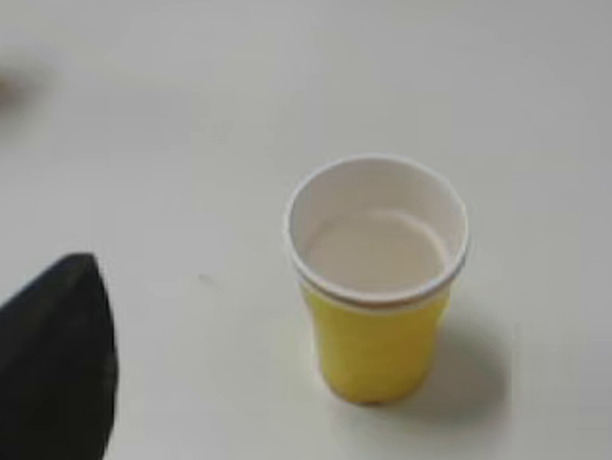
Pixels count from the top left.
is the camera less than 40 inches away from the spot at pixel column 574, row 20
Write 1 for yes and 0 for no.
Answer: 1
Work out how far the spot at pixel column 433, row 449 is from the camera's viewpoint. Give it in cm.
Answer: The depth is 38.1 centimetres.
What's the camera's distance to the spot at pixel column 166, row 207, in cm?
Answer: About 47.0 centimetres from the camera.
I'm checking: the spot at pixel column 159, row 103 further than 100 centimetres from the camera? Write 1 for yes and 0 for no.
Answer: 0
